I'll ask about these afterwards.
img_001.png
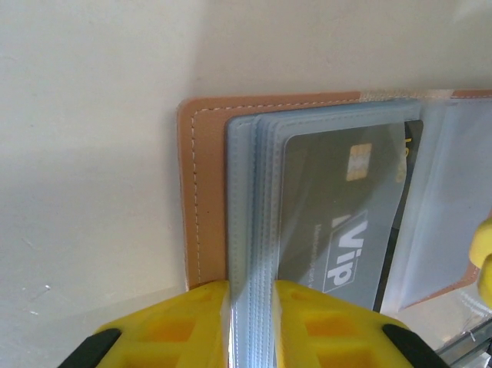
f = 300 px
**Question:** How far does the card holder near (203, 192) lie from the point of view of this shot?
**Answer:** around 7.8 cm

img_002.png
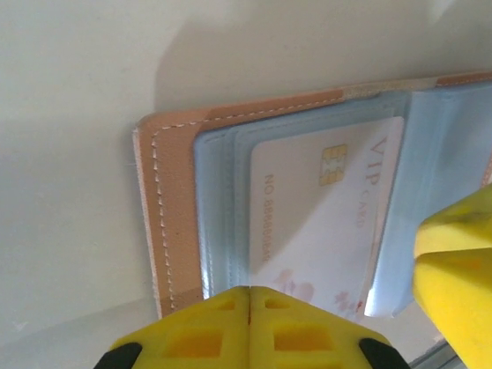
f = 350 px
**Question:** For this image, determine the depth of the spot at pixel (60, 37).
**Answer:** around 6.1 cm

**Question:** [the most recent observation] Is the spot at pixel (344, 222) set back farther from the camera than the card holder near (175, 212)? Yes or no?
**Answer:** yes

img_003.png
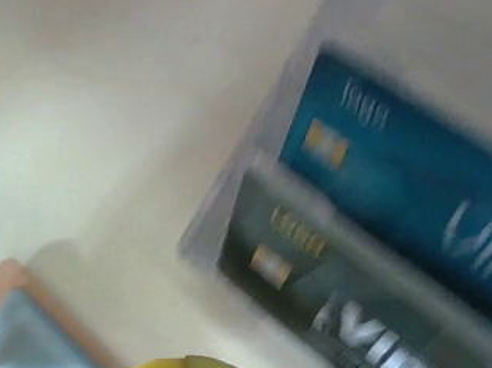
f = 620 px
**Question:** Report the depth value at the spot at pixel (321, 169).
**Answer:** around 15.8 cm

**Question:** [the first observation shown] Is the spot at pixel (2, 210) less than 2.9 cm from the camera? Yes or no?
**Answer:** no

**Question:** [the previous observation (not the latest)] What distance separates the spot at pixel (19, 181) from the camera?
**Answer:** around 6.7 cm

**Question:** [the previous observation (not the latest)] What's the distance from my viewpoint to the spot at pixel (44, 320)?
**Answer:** around 8.2 cm

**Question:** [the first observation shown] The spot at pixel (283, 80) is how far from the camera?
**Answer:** around 8.3 cm

